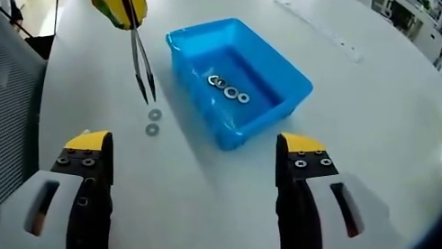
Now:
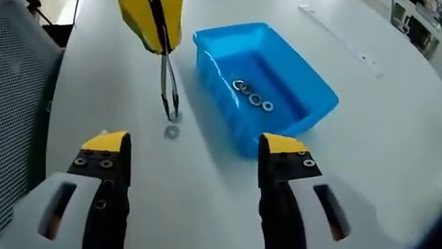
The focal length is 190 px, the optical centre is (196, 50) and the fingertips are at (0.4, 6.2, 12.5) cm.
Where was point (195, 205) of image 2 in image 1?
[180, 200]
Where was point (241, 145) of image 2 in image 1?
[220, 139]
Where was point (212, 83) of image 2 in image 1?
[188, 80]
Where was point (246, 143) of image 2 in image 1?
[224, 136]
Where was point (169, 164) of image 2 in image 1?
[151, 161]
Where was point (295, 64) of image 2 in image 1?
[267, 55]
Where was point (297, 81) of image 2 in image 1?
[271, 71]
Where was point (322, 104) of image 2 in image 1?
[297, 91]
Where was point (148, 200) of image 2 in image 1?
[133, 198]
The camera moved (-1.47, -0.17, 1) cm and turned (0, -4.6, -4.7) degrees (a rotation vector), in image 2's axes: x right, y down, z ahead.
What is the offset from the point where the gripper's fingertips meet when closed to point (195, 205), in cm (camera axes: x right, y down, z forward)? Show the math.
Same point in image 1: (180, 200)
Lens distortion: too large to triangulate
Depth ≈ 13.1 cm
Right of the camera ≈ -0.1 cm
Down from the camera ≈ 14.1 cm
Offset = (right, down, depth) - fingertips = (-0.1, 14.1, 13.1) - (0.4, 6.2, 12.5) = (-0.5, 7.9, 0.6) cm
Between the fingers? no
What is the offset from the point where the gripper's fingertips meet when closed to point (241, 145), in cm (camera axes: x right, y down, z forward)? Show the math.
Same point in image 1: (220, 139)
Lens distortion: too large to triangulate
Depth ≈ 17.0 cm
Right of the camera ≈ 4.5 cm
Down from the camera ≈ 9.6 cm
Offset = (right, down, depth) - fingertips = (4.5, 9.6, 17.0) - (0.4, 6.2, 12.5) = (4.1, 3.4, 4.5) cm
Between the fingers? no
